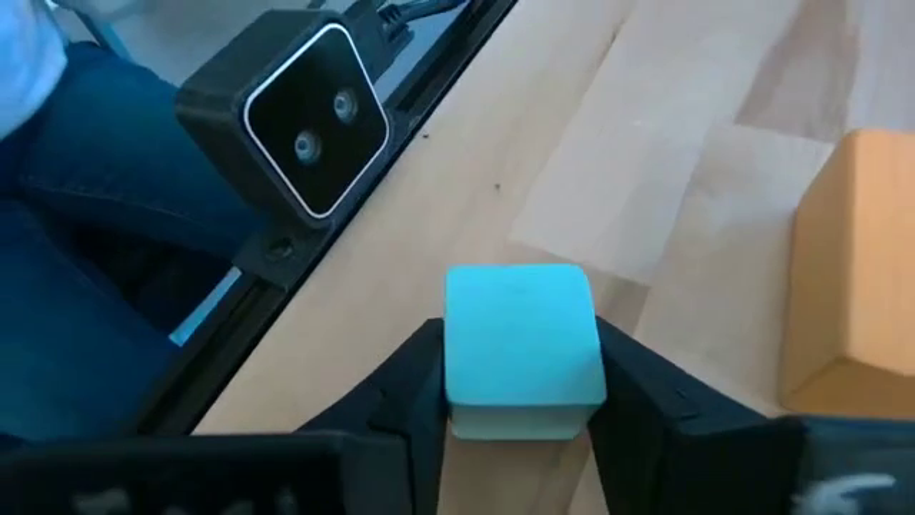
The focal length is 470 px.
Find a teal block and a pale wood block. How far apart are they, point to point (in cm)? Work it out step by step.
Teal block: pixel (525, 386), depth ≈ 8.6 cm
Pale wood block: pixel (849, 349), depth ≈ 8.3 cm
Difference in the image plane ≈ 5.9 cm
Depth difference = 8.6 - 8.3 = 0.3 cm
Total distance = √(difference in the image plane² + depth difference²) = √(5.9² + 0.3²) = 5.9 cm
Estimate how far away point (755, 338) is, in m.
0.111
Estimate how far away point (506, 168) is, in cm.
15.6
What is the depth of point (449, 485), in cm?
10.5
